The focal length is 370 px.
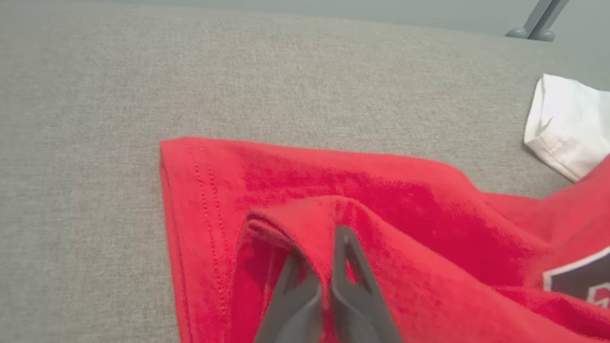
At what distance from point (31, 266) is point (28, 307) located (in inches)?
0.65

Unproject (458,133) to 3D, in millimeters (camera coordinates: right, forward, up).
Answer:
(96, 231, 24)

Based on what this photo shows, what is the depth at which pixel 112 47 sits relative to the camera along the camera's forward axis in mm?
246

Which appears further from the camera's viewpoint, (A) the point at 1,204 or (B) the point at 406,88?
(B) the point at 406,88

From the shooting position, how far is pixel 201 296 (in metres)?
0.137

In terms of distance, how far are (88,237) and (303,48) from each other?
19.1 centimetres

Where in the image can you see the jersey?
[454,261]

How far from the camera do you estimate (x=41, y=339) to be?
126 mm

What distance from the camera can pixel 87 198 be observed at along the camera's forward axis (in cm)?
16.5

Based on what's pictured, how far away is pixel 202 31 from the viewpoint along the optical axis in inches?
10.94

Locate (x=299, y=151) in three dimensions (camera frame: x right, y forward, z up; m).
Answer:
(-0.002, 0.173, 0.009)

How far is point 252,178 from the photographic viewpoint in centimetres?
16.7

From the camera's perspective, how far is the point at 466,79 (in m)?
0.279

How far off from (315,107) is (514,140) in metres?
0.131

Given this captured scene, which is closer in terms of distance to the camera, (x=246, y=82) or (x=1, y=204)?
(x=1, y=204)

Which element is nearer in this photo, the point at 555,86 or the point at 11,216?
the point at 11,216

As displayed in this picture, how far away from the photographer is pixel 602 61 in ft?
1.196

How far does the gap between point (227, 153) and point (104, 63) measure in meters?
0.116
